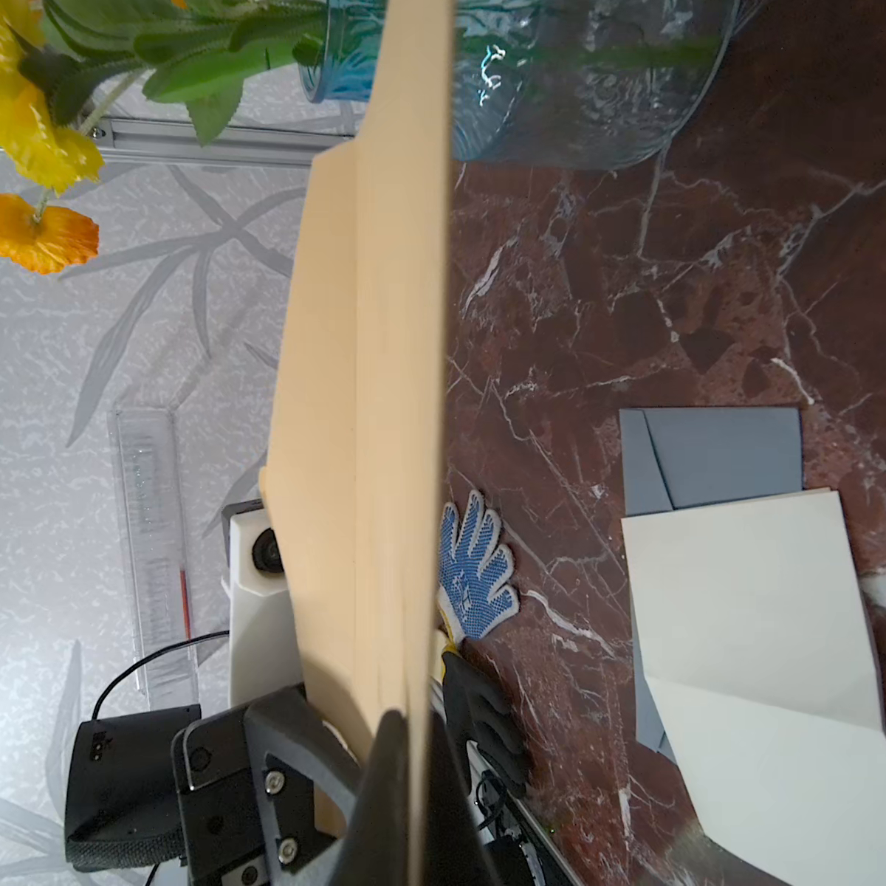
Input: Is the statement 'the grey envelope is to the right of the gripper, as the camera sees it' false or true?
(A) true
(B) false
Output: A
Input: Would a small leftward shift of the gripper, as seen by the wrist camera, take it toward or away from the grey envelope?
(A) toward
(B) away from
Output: B
